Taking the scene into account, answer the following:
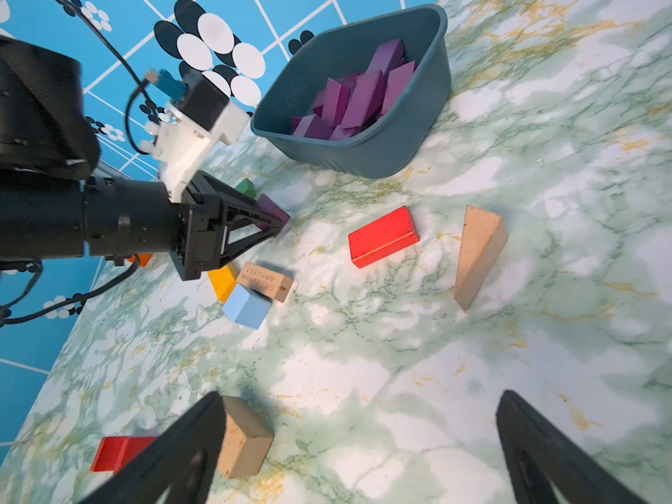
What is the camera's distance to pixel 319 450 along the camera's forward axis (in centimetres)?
20.7

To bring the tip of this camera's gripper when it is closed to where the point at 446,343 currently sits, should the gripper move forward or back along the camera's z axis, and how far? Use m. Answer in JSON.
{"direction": "forward", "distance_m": 0.093}

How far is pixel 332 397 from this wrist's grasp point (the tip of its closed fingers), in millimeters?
134

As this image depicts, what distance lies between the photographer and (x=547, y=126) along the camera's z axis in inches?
8.49

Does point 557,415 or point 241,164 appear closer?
point 557,415

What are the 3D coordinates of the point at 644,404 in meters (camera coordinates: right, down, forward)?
(0.149, 0.069, 0.128)

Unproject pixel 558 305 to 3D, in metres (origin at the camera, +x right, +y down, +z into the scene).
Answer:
(0.135, 0.030, 0.163)

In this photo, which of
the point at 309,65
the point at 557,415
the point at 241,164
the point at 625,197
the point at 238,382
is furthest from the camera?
the point at 241,164

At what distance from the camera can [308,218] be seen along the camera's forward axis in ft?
1.07

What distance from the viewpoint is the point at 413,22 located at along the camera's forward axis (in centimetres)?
27.7

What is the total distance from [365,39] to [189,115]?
0.23 meters

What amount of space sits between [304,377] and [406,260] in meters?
0.13

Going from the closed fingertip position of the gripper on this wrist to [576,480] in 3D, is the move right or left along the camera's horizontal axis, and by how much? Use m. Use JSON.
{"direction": "right", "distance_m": 0.044}

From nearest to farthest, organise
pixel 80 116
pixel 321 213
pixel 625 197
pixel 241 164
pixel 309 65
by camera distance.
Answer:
pixel 625 197 < pixel 80 116 < pixel 321 213 < pixel 309 65 < pixel 241 164

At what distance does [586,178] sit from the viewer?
0.18 meters

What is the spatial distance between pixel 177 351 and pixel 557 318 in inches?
15.03

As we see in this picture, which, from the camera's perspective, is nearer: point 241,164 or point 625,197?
point 625,197

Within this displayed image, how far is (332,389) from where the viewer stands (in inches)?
8.72

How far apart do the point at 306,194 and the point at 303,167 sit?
50 mm

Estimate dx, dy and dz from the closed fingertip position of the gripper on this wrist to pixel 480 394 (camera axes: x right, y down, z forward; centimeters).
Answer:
(8.1, 3.1, 7.1)

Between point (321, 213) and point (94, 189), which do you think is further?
point (321, 213)

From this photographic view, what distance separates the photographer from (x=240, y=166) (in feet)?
1.58

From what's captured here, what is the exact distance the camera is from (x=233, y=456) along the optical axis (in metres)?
0.21

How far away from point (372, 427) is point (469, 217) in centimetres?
14.9

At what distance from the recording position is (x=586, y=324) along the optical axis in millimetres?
152

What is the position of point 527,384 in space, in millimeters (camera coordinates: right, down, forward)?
(110, 71, 156)
